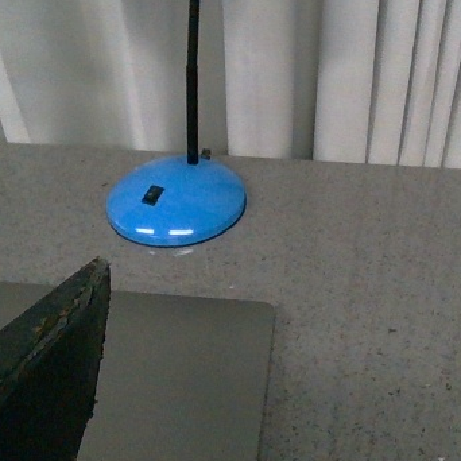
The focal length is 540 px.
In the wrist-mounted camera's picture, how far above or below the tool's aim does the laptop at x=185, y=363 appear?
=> 0.247 m down
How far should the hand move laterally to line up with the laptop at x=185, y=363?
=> 0.075 m left
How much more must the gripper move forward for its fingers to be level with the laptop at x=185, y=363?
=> 0.177 m
